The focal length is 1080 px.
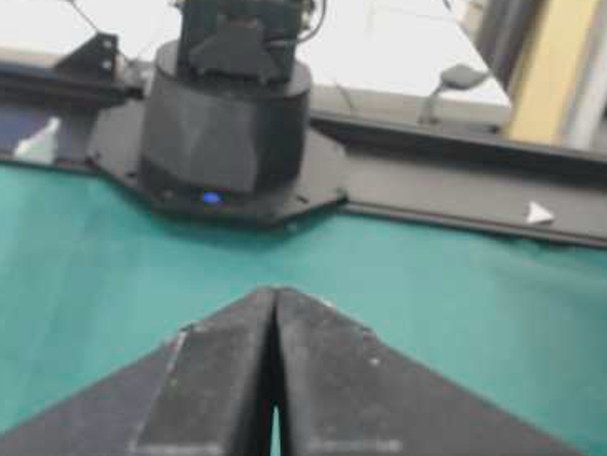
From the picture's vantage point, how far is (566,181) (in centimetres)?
89.1

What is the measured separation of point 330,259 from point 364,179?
13.8cm

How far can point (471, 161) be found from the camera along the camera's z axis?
898 millimetres

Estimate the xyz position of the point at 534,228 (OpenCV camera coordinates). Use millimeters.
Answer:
(169, 0, 796)

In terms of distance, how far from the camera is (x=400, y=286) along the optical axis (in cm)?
70.1

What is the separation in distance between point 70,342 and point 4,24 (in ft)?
1.913

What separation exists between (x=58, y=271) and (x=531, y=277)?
315 millimetres

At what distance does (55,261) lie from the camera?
2.166ft

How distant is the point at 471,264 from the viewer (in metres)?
0.740

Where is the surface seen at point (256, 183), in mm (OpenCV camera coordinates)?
(-31, -29, 711)

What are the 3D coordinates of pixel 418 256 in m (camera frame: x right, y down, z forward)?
(0.079, 0.019, 0.738)

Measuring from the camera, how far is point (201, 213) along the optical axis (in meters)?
0.700

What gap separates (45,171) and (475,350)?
0.328 m

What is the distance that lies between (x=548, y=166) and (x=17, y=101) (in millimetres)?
434

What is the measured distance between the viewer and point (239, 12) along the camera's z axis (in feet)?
2.072

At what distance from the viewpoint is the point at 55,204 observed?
0.722 m

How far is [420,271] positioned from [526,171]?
0.710ft

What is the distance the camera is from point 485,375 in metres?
0.625
